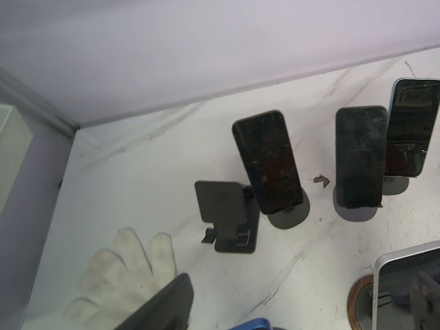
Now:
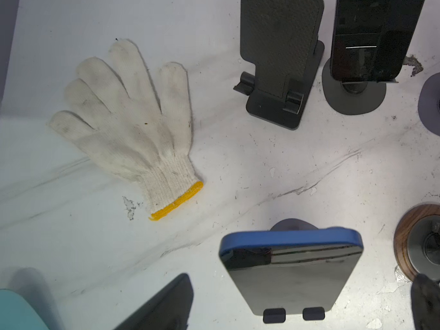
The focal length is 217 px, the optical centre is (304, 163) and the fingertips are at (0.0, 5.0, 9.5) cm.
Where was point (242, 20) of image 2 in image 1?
[199, 204]
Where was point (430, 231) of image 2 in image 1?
[370, 299]
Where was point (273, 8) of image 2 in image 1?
[215, 194]
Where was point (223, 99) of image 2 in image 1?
[198, 247]
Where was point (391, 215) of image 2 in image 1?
[340, 296]
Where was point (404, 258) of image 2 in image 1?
out of view
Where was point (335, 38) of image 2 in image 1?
[255, 194]
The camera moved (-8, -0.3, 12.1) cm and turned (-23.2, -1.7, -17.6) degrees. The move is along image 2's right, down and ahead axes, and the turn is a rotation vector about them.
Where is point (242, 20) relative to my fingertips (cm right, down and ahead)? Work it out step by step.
Same point in image 1: (199, 204)
Lens distortion: small, but non-square pixels can throw off triangulation
Estimated depth: about 18.7 cm
Right of the camera: about -5.4 cm
Down from the camera: about -11.5 cm
From the fingertips = (right, down, depth) - fingertips = (-5.4, -11.5, 18.7) - (0.0, 5.0, 9.5) = (-5.4, -16.5, 9.2) cm
Would the fingertips close on that exact spot? no
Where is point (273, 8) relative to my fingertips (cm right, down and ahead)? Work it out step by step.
Same point in image 1: (215, 194)
Lens distortion: small, but non-square pixels can throw off triangulation
Estimated depth: about 17.4 cm
Right of the camera: about -2.5 cm
Down from the camera: about -11.7 cm
From the fingertips = (right, down, depth) - fingertips = (-2.5, -11.7, 17.4) - (0.0, 5.0, 9.5) = (-2.5, -16.7, 7.9) cm
Would the fingertips close on that exact spot? no
